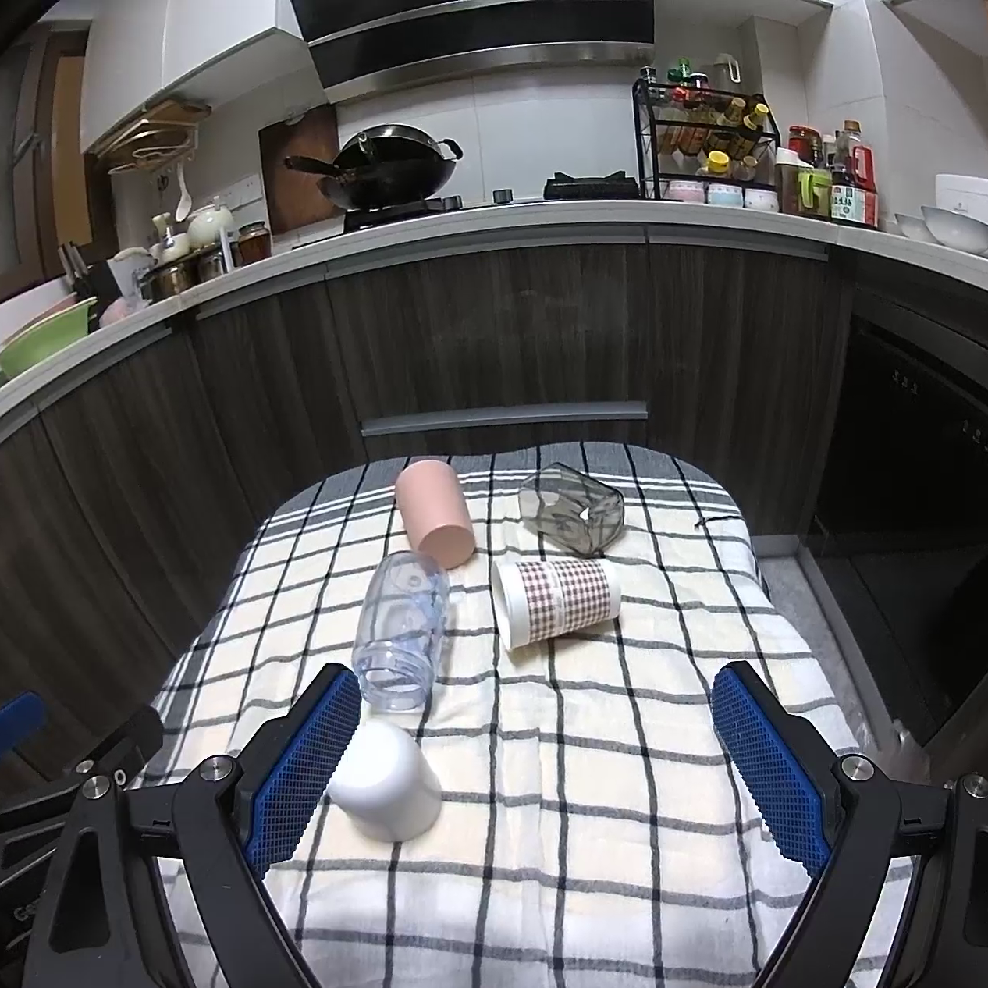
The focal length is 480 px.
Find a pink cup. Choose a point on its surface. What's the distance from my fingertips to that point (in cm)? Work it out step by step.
Where the fingertips would meet: pixel (539, 667), depth ≈ 12.9 cm
Pink cup: pixel (431, 502), depth ≈ 46.7 cm
Forward = object depth - fingertip depth = 46.7 - 12.9 = 33.8 cm
Right of the fingertips ≈ -10.5 cm
Down from the fingertips ≈ -6.9 cm
Distance = sqrt(forward^2 + right^2 + down^2) = sqrt(33.8^2 + (-10.5)^2 + (-6.9)^2) = 36.1 cm
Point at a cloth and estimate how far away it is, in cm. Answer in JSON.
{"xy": [599, 861], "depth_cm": 24.0}
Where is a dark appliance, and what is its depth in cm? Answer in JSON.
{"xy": [920, 392], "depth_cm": 53.8}
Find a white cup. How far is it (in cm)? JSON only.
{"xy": [382, 783], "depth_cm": 23.1}
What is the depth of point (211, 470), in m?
0.936
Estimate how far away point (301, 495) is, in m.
0.627
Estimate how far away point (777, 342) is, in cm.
78.7
